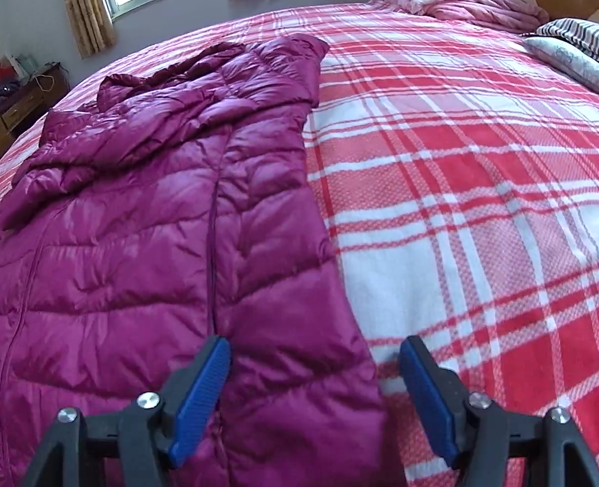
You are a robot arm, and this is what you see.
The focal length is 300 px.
Of the jacket at <147, 232> and pixel <510, 359>, which has the smaller depth? Answer in a sentence.
=> Looking at the jacket at <147, 232> and pixel <510, 359>, the camera sits closer to pixel <510, 359>.
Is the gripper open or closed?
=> The gripper is open.
Pixel <389, 208> or pixel <430, 330>: which one is farther away from the camera? Answer in a sentence.
=> Between pixel <389, 208> and pixel <430, 330>, the more distant from the lens is pixel <389, 208>.
Depth of pixel <288, 46> from the viewer? No need to be exact. Tell me briefly.
=> The range from the camera to pixel <288, 46> is 283 millimetres.
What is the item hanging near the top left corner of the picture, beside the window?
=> A tan curtain
Compute the depth of the bed cover at <517, 221> in camera coordinates. No need to be exact. Answer in a sentence.
=> From the look of it, the bed cover at <517, 221> is 133 millimetres from the camera.
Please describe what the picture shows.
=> The picture shows a purple quilted jacket laid out on a bed with a red and white plaid cover, with two dark gripper fingers with blue pads in the foreground.
